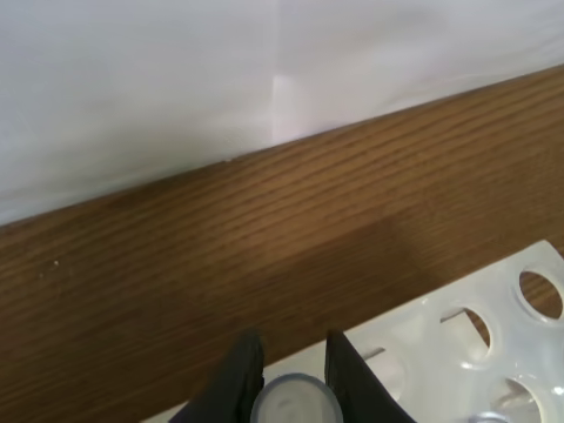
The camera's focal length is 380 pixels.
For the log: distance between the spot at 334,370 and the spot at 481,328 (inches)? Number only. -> 2.6
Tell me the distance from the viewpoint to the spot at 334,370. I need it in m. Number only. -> 0.074
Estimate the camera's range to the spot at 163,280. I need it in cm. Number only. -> 21.7
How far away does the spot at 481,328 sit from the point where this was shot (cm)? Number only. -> 11.5
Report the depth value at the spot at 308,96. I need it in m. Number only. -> 0.243
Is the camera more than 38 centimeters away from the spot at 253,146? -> no
